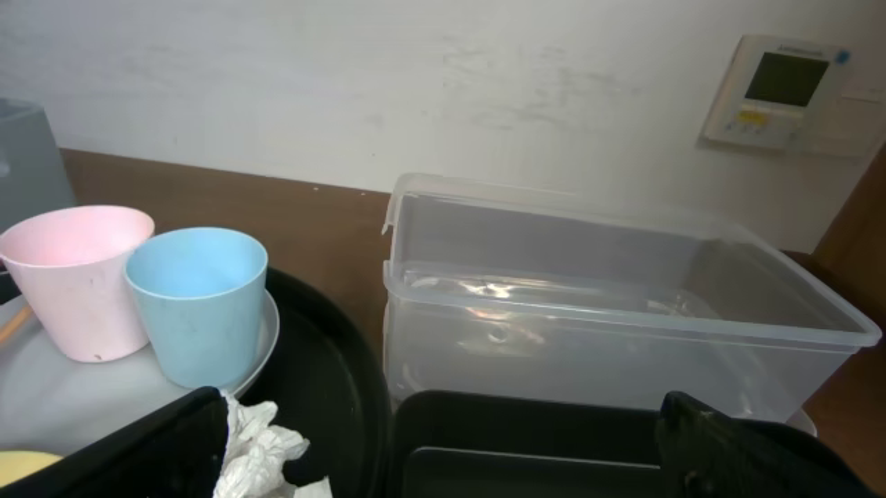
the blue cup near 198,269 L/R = Left
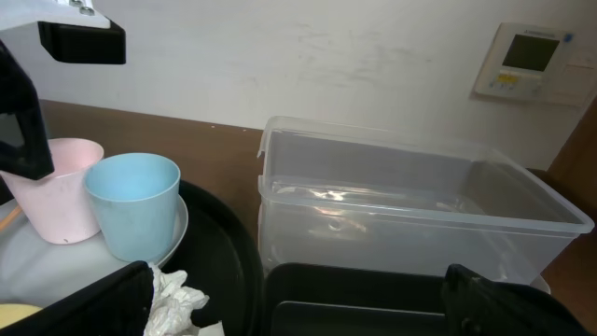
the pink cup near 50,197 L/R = Left
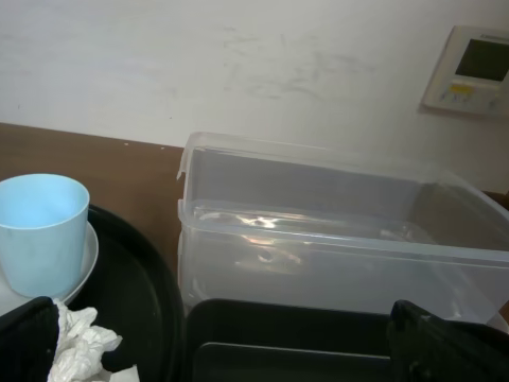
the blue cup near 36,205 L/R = Left
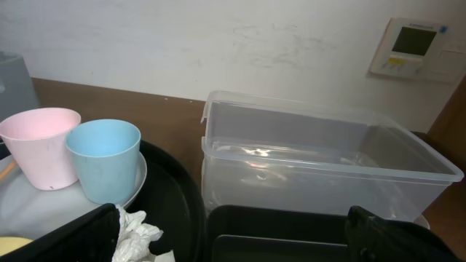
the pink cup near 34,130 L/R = Left
